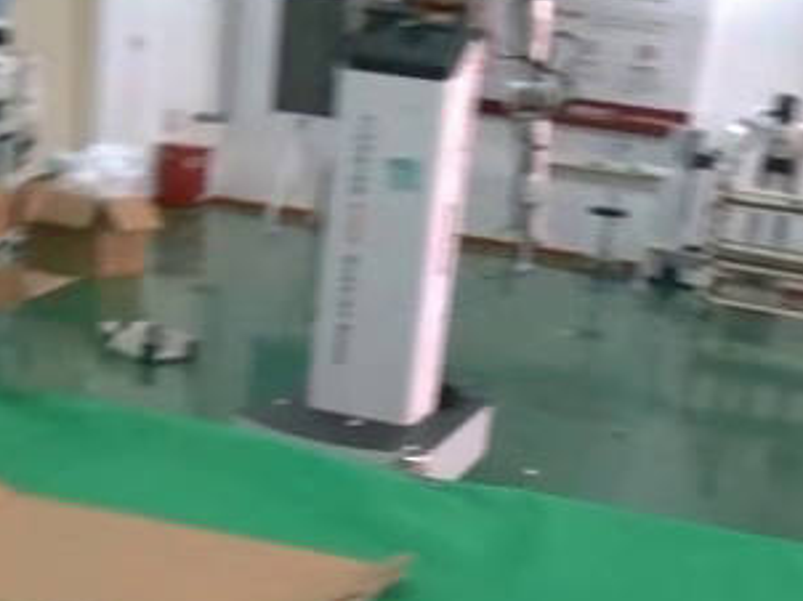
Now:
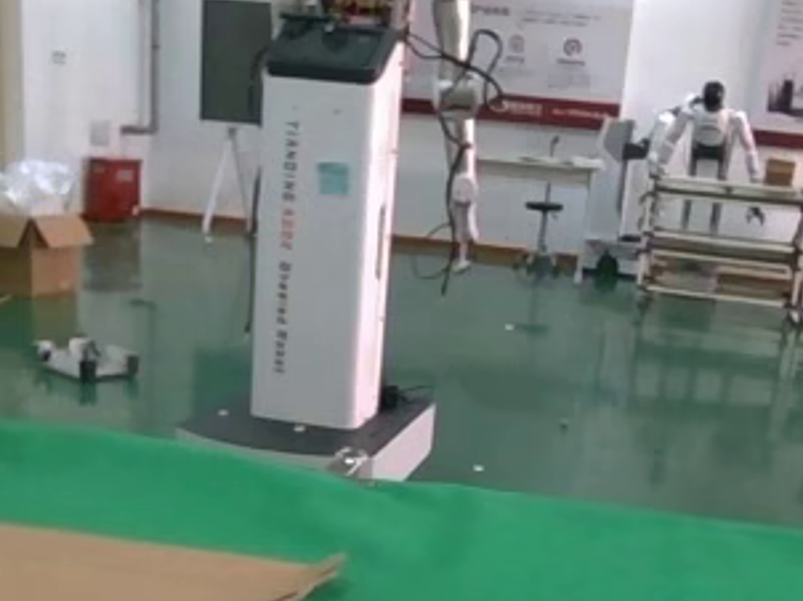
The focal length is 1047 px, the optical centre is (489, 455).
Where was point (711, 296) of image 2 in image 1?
[773, 311]
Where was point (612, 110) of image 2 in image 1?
[683, 118]
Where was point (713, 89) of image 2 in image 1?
[787, 101]
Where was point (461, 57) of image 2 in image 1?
[535, 58]
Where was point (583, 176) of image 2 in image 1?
[650, 184]
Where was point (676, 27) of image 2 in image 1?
[752, 38]
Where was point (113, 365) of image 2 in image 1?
[173, 349]
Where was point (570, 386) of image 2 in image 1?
[626, 394]
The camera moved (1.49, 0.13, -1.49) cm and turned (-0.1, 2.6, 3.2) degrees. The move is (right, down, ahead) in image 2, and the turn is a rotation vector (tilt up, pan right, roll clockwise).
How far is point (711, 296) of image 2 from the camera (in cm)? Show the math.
In image 1: (773, 311)
Lens distortion: small
Without the rotation = (773, 311) rotated by (0.1, -2.6, -3.2) degrees = (714, 297)
Parallax in x = 714 - 711 = 3 px, too small to triangulate
Depth by eye: about 621.7 cm
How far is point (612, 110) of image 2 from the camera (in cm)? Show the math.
In image 1: (683, 118)
Lens distortion: small
Without the rotation = (683, 118) rotated by (0.1, -2.6, -3.2) degrees = (615, 109)
Parallax in x = 615 - 612 = 3 px, too small to triangulate
Depth by eye: about 636.6 cm
